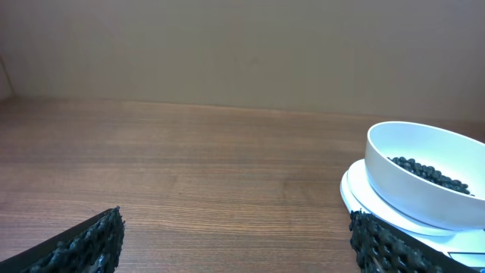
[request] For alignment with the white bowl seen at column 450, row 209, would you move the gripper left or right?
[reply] right
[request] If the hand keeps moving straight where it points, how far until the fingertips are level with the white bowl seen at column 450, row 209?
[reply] ~11.5 centimeters
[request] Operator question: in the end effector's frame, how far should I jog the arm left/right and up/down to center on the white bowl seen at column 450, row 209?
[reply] right: 20.5 centimeters; down: 9.8 centimeters
